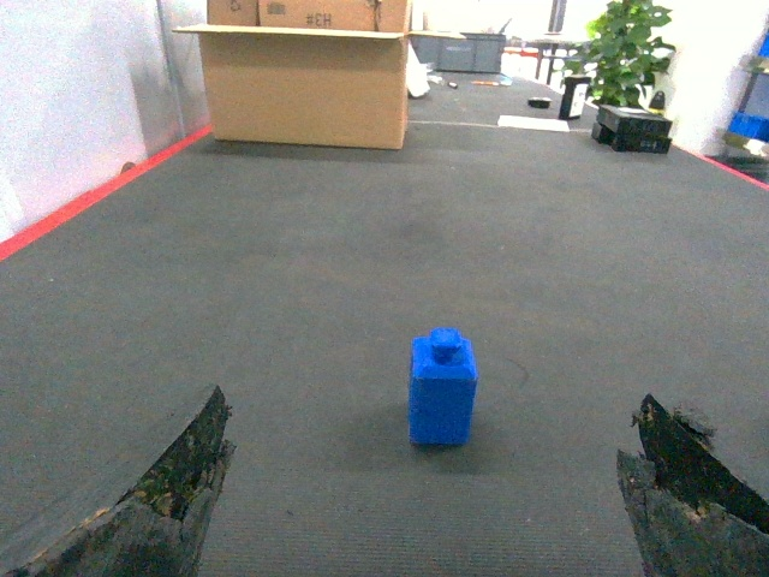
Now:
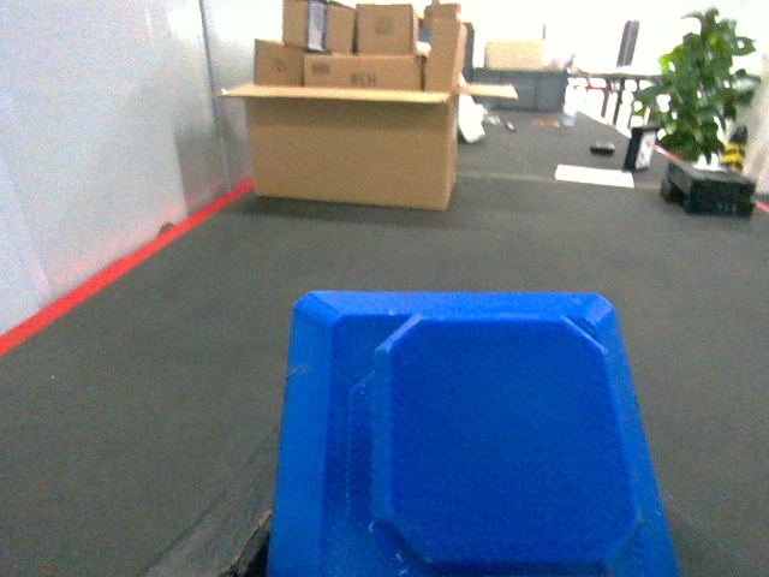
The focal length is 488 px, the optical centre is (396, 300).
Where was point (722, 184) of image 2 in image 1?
[645, 121]
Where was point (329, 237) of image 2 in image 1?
[294, 171]
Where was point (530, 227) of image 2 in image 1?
[480, 161]
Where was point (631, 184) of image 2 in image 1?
[566, 129]
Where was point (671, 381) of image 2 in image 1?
[607, 263]
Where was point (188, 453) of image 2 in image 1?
[200, 325]
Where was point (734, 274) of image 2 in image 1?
[656, 192]
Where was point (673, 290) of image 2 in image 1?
[606, 204]
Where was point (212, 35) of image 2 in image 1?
out of view
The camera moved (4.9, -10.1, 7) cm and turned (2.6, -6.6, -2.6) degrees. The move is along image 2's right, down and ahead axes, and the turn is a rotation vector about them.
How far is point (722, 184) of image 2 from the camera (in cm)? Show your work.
Same point in image 1: (645, 121)
Lens distortion: small
With the camera's turn undone = (645, 121) rotated by (-2.6, 6.6, 2.6) degrees = (724, 148)
Disparity in y = 148 - 184 = -36 px
Pixels from centre = 148 - 300 = -152 px
Depth = (focal length * move down - pixels from centre * move ahead) / disparity = (488 * (-10.1) - (-152) * 7) / (-36) = (-4928.8 - (-1064)) / (-36) = -3864.8 / (-36) = 107.4 cm
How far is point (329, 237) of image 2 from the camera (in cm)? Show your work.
Same point in image 1: (294, 171)
Lens distortion: small
With the camera's turn undone = (294, 171) rotated by (-2.6, 6.6, 2.6) degrees = (358, 193)
Disparity in y = 193 - 237 = -44 px
Pixels from centre = 193 - 300 = -107 px
Depth = (focal length * move down - pixels from centre * move ahead) / disparity = (488 * (-10.1) - (-107) * 7) / (-44) = (-4928.8 - (-749)) / (-44) = -4179.8 / (-44) = 95.0 cm
